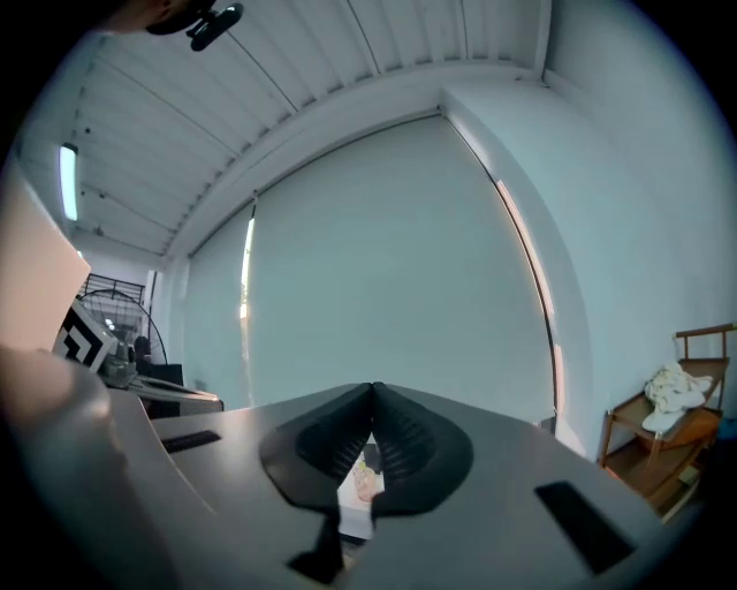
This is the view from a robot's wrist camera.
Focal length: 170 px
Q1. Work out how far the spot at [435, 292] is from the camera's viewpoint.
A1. Its depth is about 831 millimetres.

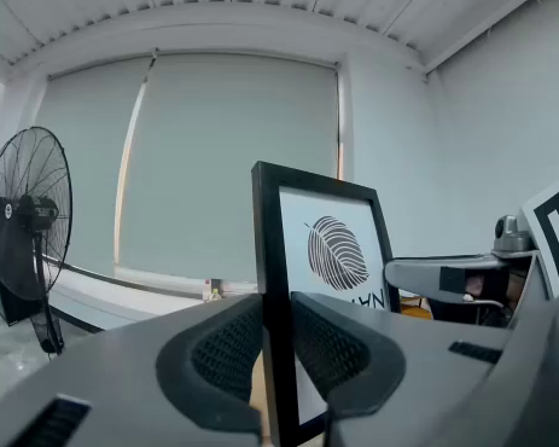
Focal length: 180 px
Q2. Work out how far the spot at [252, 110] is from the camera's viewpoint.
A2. Its depth is about 1467 millimetres.

